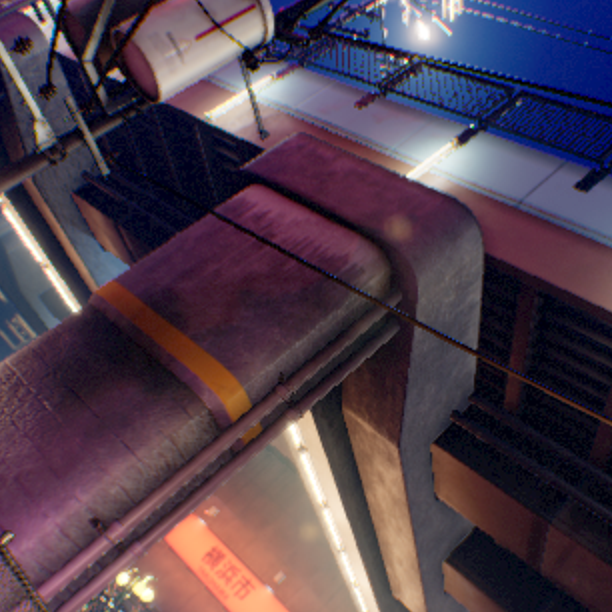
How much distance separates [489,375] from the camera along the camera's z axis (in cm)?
1187

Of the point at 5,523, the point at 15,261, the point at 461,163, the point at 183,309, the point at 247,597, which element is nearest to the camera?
the point at 5,523

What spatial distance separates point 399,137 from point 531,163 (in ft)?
8.44

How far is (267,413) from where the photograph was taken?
823 cm

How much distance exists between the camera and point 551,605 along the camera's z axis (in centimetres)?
1383

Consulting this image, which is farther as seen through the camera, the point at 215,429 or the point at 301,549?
the point at 301,549

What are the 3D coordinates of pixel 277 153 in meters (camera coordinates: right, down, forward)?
(-0.45, -2.49, 11.34)

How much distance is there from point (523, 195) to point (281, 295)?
14.7 ft

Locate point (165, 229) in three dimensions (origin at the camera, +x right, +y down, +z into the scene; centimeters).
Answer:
(-363, -189, 1753)

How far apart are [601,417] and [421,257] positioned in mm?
5715

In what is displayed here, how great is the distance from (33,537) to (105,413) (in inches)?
66.3

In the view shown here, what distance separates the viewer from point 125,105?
793 centimetres

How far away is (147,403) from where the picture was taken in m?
8.06

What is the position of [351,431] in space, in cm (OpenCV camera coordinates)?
(87, 241, 1194)

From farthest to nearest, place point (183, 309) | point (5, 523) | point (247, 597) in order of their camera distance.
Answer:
point (247, 597) > point (183, 309) > point (5, 523)

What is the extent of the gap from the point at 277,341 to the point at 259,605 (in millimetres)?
17983

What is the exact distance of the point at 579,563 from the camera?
32.6ft

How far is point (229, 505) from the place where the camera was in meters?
26.4

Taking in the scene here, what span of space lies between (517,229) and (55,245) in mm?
16688

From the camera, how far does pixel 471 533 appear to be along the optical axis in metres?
15.5

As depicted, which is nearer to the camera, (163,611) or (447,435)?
(447,435)

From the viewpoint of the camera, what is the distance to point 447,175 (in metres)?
11.4

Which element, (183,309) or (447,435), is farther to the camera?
(447,435)
